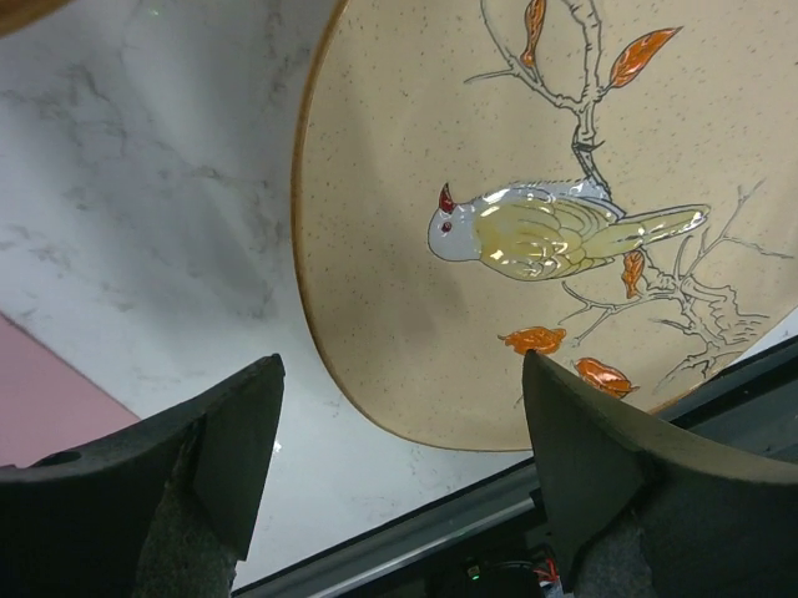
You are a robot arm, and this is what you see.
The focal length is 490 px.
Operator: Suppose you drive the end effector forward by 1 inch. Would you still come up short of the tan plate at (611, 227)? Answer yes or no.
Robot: Yes.
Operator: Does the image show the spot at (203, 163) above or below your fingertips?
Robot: Above.
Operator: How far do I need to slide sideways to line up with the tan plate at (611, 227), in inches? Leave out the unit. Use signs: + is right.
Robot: 2.8
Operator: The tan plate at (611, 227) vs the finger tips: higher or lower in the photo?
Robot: Higher.
